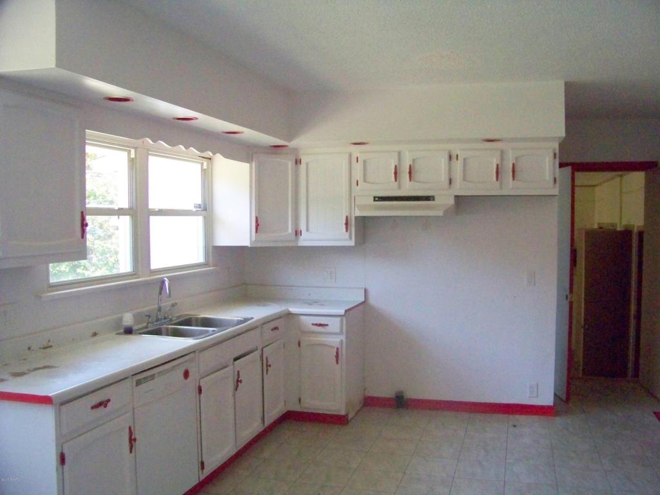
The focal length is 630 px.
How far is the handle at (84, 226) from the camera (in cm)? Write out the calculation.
Opposite edges: (84, 211), (84, 239)
Actual size ≈ 13.3 cm
Apparent size = 239 − 211 = 28 px
Depth = focal length × actual size / apparent size = 630 × 13.3 / 28 = 299.2 cm
